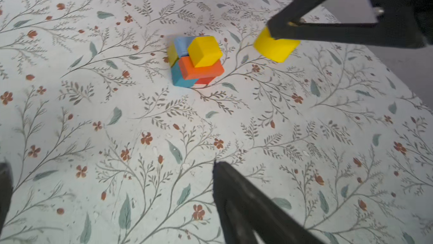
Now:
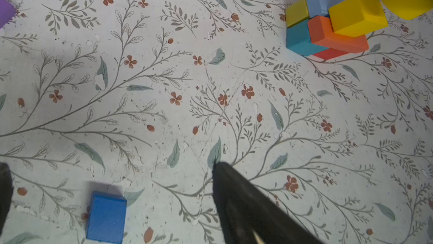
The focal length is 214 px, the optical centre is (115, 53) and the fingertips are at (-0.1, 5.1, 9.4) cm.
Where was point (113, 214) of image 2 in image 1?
out of view
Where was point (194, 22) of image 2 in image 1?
[90, 91]
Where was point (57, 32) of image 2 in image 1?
out of view
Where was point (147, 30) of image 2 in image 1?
[47, 114]
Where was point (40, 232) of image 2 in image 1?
out of view
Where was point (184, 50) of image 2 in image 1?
[84, 120]
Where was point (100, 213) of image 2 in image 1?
out of view
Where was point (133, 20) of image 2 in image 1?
[33, 109]
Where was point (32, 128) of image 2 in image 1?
out of view
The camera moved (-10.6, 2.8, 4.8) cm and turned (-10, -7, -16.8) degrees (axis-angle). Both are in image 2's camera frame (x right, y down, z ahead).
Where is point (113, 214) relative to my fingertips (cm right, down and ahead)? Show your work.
Match in image 1: out of view, so can't triangulate
Depth ≈ 17.7 cm
Right of the camera ≈ -0.1 cm
Down from the camera ≈ 12.5 cm
From the fingertips = (right, down, depth) − fingertips = (-0.1, 12.5, 17.7) − (-0.1, 5.1, 9.4) = (0.0, 7.4, 8.3) cm
Between the fingers? no
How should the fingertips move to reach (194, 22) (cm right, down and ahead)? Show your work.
Match in image 1: (90, 91)
Lens distortion: small
Without the rotation = (90, 91) rotated by (10, 7, 16.8) degrees = (112, 49)
Parallax in x = 112 − 194 = -82 px
Pixels from centre = 112 − 115 = -3 px
Depth = (focal length × move right − pixels from centre × move ahead) ÷ parallax = (214 × (-10.6) − (-3) × 4.8) ÷ (-82) = (-2268.4 − (-14.4)) ÷ (-82) = -2254 ÷ (-82) = 27.5 cm
Right of the camera ≈ 10.3 cm
Down from the camera ≈ -3.8 cm
From the fingertips = (right, down, depth) − fingertips = (10.3, -3.8, 27.5) − (-0.1, 5.1, 9.4) = (10.4, -8.9, 18.1) cm
Between the fingers? no
